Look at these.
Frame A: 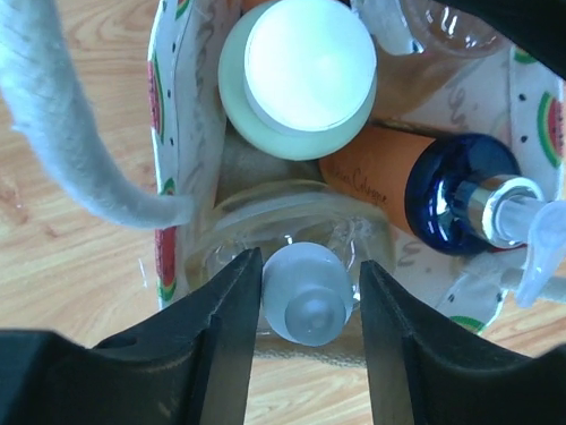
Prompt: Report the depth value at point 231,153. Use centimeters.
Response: roughly 30.7 cm

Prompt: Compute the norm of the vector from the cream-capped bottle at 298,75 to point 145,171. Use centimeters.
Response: roughly 18.6 cm

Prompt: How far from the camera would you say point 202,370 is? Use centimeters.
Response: roughly 7.2 cm

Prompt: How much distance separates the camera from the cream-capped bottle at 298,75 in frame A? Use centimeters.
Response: roughly 15.4 cm

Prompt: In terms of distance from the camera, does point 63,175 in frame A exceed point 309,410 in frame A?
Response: no

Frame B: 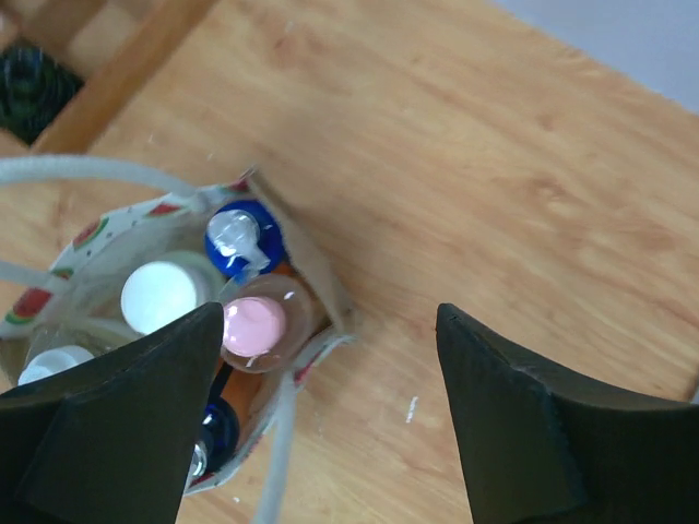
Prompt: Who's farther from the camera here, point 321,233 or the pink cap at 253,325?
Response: point 321,233

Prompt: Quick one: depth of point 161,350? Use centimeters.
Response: roughly 10.2 cm

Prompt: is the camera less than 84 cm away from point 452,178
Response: yes

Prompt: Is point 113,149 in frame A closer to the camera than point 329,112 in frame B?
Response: yes

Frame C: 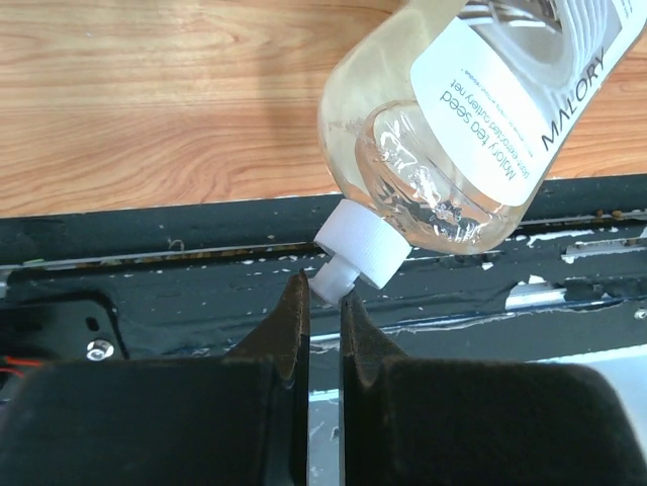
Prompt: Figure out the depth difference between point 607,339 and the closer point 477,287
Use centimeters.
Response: roughly 4.5 cm

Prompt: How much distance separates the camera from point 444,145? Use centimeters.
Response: roughly 11.8 cm

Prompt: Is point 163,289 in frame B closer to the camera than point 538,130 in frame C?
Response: no

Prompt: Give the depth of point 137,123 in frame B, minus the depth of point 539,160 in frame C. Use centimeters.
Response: 30.9 cm

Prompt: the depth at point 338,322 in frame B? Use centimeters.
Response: roughly 27.5 cm

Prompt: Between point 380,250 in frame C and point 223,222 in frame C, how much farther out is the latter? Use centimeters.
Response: roughly 11.4 cm

